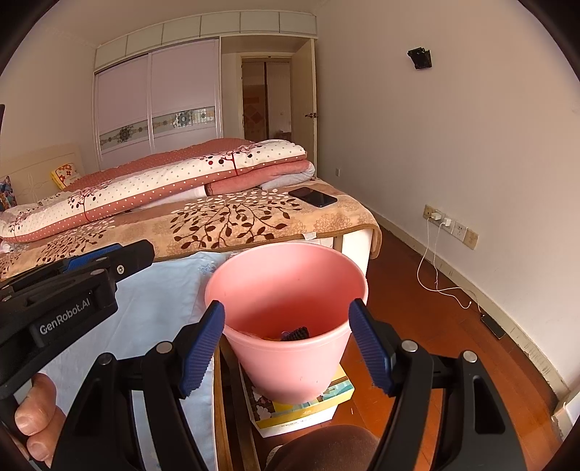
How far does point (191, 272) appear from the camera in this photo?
358mm

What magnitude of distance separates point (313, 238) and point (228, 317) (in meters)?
0.291

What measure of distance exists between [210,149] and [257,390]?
1504 mm

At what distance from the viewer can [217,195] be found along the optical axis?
71.6cm

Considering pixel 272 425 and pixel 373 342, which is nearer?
pixel 373 342

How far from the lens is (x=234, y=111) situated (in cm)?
263.4

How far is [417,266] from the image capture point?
3.783 feet

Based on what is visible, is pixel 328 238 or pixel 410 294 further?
pixel 410 294

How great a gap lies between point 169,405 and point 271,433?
1.965ft

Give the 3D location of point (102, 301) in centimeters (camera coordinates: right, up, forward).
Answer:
(-7.5, -2.2, 6.5)

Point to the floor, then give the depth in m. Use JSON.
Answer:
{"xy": [417, 308], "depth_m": 0.875}

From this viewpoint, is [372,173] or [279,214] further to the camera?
[372,173]

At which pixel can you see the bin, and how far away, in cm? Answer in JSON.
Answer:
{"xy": [290, 290], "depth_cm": 41.5}

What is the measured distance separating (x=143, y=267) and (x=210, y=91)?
2756 mm

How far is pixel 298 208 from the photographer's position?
0.596 m

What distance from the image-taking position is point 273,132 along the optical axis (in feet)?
10.940

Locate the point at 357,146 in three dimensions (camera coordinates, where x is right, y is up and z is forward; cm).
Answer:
(62.0, 89.0, 178.8)

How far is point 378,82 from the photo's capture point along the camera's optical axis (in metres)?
1.252

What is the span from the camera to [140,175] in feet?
2.060
